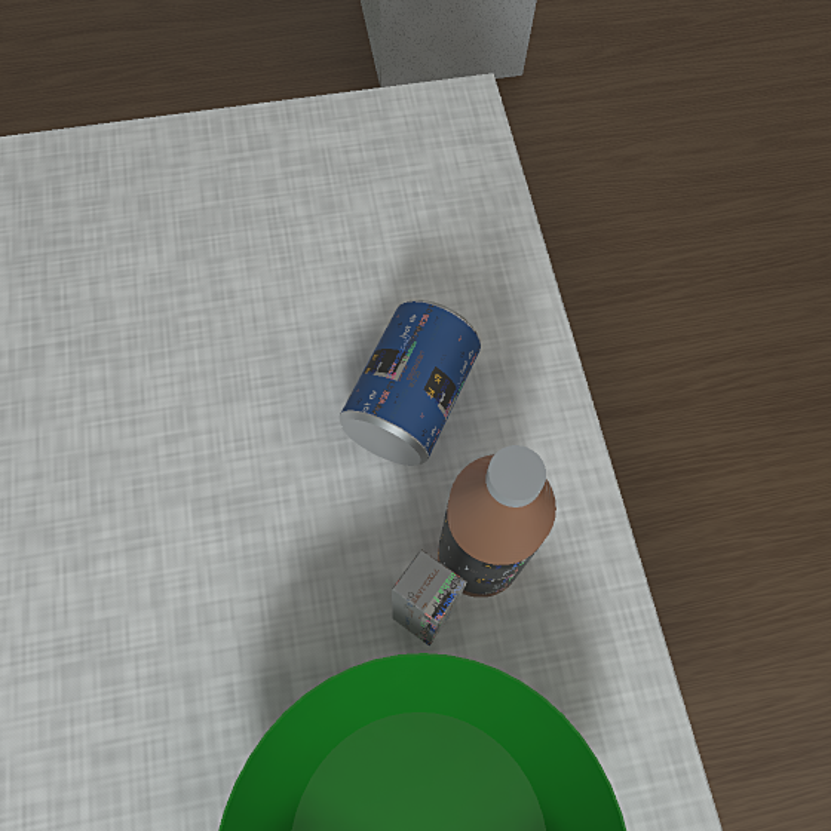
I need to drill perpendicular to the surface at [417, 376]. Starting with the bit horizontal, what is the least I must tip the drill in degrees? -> 77°
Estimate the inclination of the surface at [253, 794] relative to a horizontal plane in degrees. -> 73°
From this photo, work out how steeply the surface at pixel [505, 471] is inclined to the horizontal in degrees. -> 0°
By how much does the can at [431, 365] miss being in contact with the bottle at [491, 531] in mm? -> 44 millimetres
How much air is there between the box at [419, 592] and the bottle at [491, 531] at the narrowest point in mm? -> 15 millimetres
